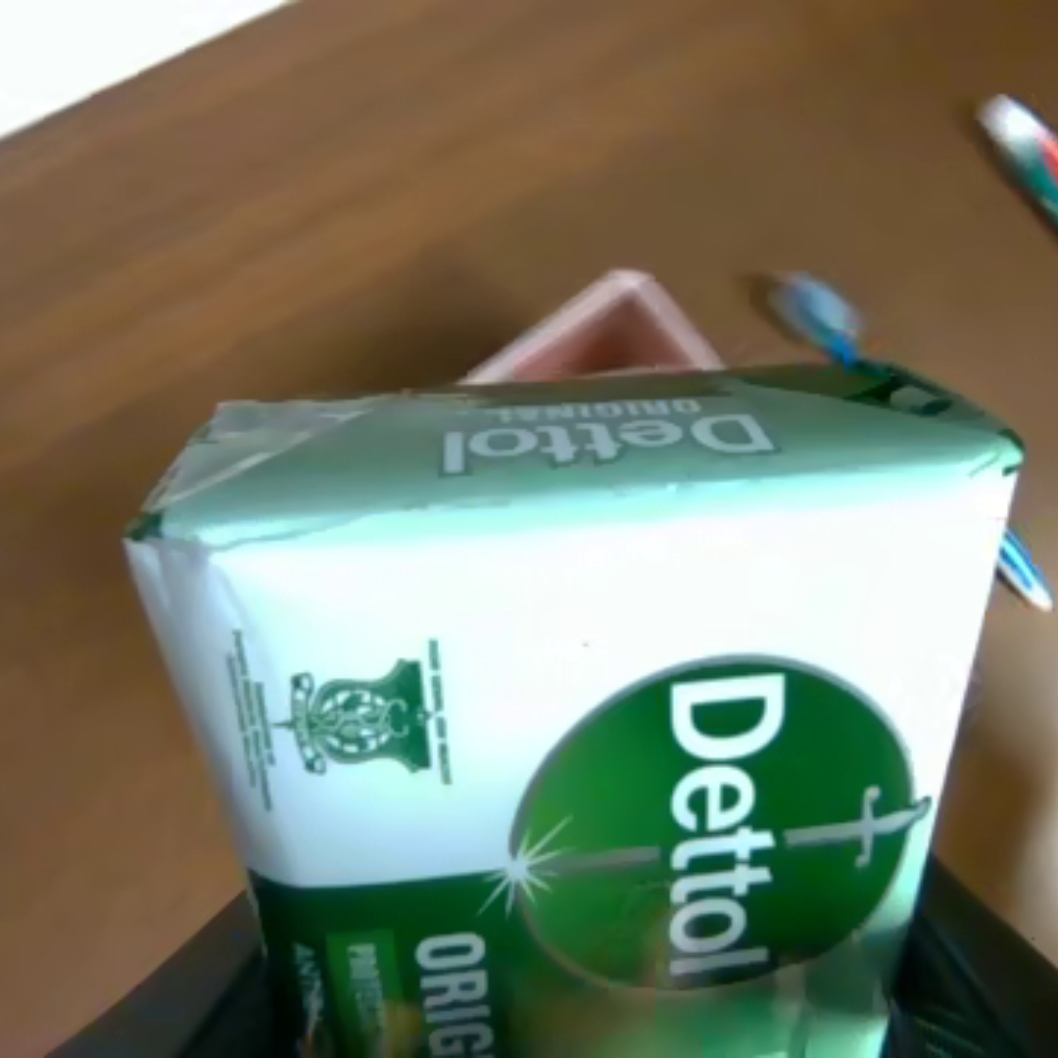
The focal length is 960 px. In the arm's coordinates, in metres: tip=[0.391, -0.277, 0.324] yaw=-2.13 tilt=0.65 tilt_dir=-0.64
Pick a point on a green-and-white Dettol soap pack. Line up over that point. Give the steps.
Green-and-white Dettol soap pack: pixel (583, 706)
Where the gripper would land: (603, 868)
Offset right in the image ≈ -0.004 m
Offset up in the image ≈ 0.015 m
Image right, in the arm's axes = (cos(yaw), sin(yaw)) = (cos(-2.13), sin(-2.13)) = (-0.531, -0.848)
Image up, in the arm's axes = (-sin(yaw), cos(yaw)) = (0.848, -0.531)
Move = offset right * image right + offset up * image up = -0.004 * (-0.531, -0.848) + 0.015 * (0.848, -0.531) = (0.015, -0.005) m
Goal = tip + move = (0.391, -0.277) + (0.015, -0.005) = (0.406, -0.282) m
Distance to move = sqrt(0.015^2 + (-0.005)^2) = 0.016 m
Already lined up (within 0.02 m)? 0.016 < 0.02, so yes
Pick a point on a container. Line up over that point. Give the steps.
Container: pixel (609, 307)
Where the gripper would land: (603, 868)
Offset right in the image ≈ 0.013 m
Offset up in the image ≈ 0.171 m
Image right, in the arm's axes = (cos(yaw), sin(yaw)) = (cos(-2.13), sin(-2.13)) = (-0.531, -0.848)
Image up, in the arm's axes = (-sin(yaw), cos(yaw)) = (0.848, -0.531)
Move = offset right * image right + offset up * image up = 0.013 * (-0.531, -0.848) + 0.171 * (0.848, -0.531) = (0.138, -0.102) m
Goal = tip + move = (0.391, -0.277) + (0.138, -0.102) = (0.529, -0.379) m
Distance to move = sqrt(0.138^2 + (-0.102)^2) = 0.172 m
Already lined up (within 0.02 m)? 0.172 >= 0.02, so no
